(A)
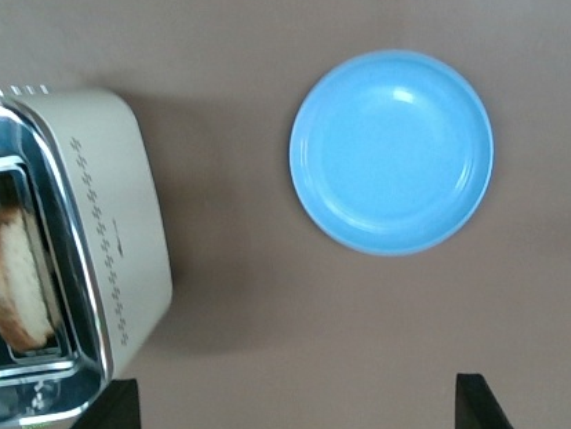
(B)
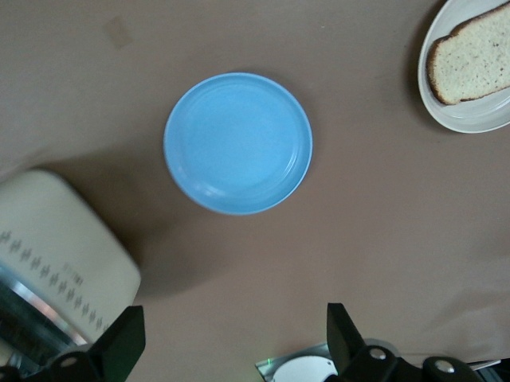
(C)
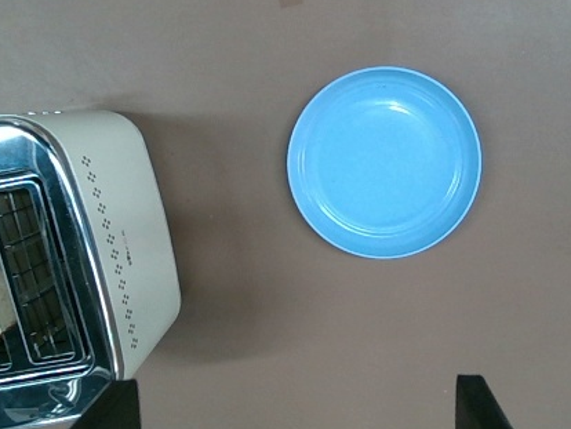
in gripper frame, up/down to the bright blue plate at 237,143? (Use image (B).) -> Up 4.3 inches
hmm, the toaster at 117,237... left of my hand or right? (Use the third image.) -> Left
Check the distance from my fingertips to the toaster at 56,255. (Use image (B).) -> 11.8 inches
